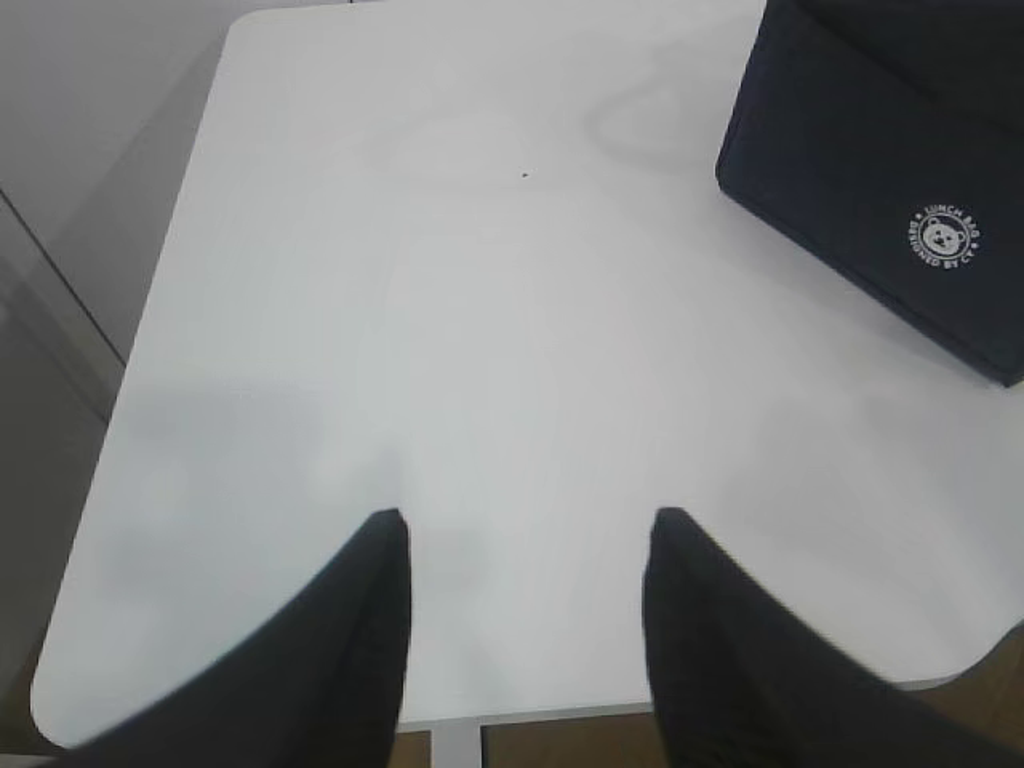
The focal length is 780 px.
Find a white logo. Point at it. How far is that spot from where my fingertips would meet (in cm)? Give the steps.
Where the fingertips would meet: pixel (527, 565), depth ≈ 12.0 cm
White logo: pixel (944, 236), depth ≈ 35.5 cm
Ahead = object depth − fingertip depth = 35.5 − 12.0 = 23.5 cm
Right of the fingertips ≈ 19.1 cm
Down from the fingertips ≈ -8.6 cm
Total distance = √(ahead² + right² + down²) = √(23.5² + 19.1² + (-8.6)²) = 31.5 cm
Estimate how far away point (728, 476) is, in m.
0.349
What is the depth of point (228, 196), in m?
0.502
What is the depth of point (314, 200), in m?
0.492
